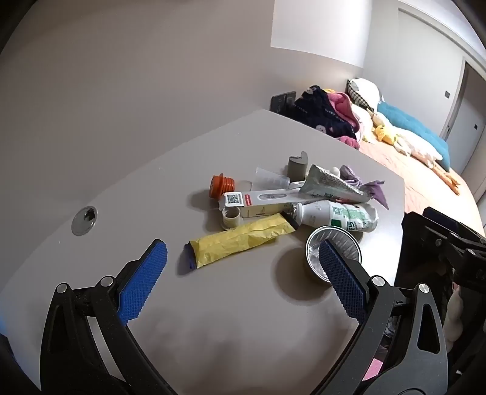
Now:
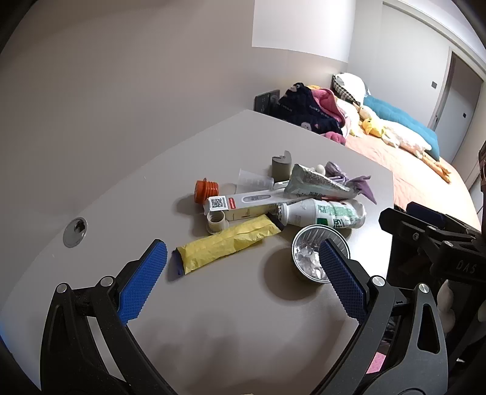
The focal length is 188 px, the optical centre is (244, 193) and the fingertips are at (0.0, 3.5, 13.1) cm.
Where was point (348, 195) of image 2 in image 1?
[362, 199]
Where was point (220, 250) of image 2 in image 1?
[233, 246]
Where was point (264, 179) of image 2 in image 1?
[280, 178]
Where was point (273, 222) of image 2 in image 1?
[287, 221]
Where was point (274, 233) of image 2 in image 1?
[288, 231]
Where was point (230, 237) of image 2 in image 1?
[245, 233]
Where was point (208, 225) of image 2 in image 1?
[223, 221]
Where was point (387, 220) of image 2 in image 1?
[410, 224]
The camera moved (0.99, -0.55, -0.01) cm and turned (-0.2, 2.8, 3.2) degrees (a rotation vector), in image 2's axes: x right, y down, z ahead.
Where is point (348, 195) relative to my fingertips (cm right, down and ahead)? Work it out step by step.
Match in image 1: (362, 199)
Lens distortion: too large to triangulate
Estimated depth ≈ 27.6 cm
Right of the camera ≈ 17.3 cm
Down from the camera ≈ 0.4 cm
From the fingertips = (right, down, depth) − fingertips = (17.3, 0.4, 27.6) − (0.0, 3.5, 13.1) = (17.3, -3.1, 14.5) cm
Would the fingertips close on that exact spot? no
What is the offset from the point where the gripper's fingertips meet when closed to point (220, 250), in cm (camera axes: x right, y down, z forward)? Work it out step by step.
Match in image 1: (233, 246)
Lens distortion: small
Without the rotation = (233, 246) rotated by (0.2, -2.8, -3.2) degrees = (227, 246)
Parallax in x = 227 − 220 = 7 px, too small to triangulate
Estimated depth ≈ 22.4 cm
Right of the camera ≈ -3.0 cm
Down from the camera ≈ 7.1 cm
From the fingertips = (right, down, depth) − fingertips = (-3.0, 7.1, 22.4) − (0.0, 3.5, 13.1) = (-3.0, 3.6, 9.3) cm
Would the fingertips close on that exact spot? no
